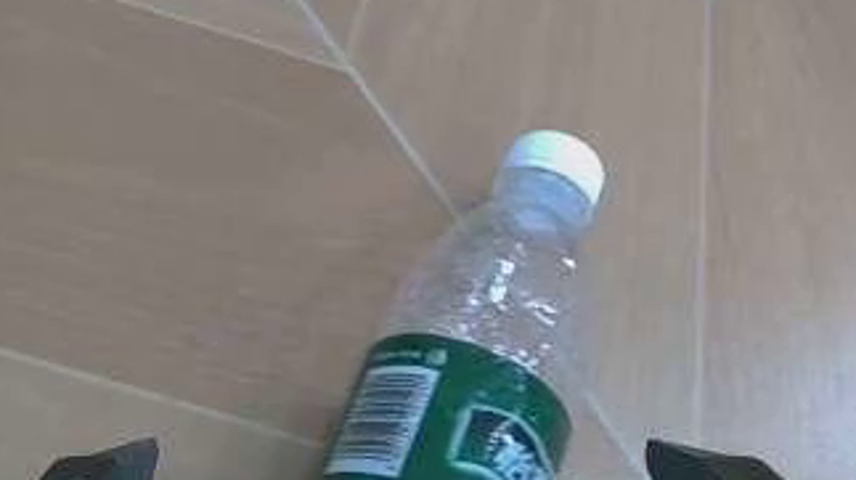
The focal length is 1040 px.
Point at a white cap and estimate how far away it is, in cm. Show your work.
Location: (552, 149)
Edge pixels: (516, 142), (603, 180)
Span in the image = √((603 - 516)² + (180 - 142)²) = 95 px
Real span ≈ 3.0 cm
Distance = focal length · real span / span in the image = 1040 · 3.0 / 95 = 32.8 cm
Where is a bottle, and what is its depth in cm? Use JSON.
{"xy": [451, 441], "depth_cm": 24.7}
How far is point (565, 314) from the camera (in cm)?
28.6
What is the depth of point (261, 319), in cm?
32.1
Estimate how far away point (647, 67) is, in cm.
41.7
